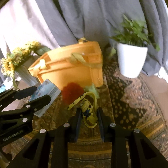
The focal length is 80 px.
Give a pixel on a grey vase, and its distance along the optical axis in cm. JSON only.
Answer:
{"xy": [27, 76], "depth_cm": 37.4}

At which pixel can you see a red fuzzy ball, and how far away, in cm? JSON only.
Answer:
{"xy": [73, 92], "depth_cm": 23.6}

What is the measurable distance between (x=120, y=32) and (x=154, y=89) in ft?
0.89

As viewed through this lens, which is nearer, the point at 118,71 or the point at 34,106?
the point at 34,106

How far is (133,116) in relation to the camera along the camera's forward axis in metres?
0.19

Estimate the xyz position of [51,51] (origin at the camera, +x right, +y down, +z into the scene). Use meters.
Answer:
(-0.179, -0.180, 0.394)

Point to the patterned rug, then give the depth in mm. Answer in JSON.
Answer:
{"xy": [133, 103], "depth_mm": 225}

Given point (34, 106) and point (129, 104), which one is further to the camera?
point (129, 104)

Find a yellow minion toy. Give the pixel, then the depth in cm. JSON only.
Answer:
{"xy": [87, 111], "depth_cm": 10.6}

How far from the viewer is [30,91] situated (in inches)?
5.77

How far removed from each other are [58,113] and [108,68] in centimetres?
32.1

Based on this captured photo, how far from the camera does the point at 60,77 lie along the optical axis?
0.987ft

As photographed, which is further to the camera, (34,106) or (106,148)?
(106,148)

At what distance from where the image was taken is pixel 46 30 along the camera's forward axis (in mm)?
393

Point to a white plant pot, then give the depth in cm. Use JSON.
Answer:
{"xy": [130, 62], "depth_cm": 26.9}

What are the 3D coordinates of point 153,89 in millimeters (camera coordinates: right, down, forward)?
(292, 20, 240)

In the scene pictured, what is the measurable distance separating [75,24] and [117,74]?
0.34 meters

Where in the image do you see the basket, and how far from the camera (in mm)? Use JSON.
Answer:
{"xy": [72, 70], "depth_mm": 271}

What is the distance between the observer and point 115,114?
0.705 feet

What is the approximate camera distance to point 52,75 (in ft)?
0.97

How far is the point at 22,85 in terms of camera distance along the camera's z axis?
1.601ft

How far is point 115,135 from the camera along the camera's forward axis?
5.5cm

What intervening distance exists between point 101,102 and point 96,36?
0.31 metres
